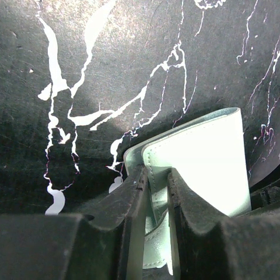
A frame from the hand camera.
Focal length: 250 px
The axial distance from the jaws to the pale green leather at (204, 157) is 10 millimetres.
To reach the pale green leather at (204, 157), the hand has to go right.
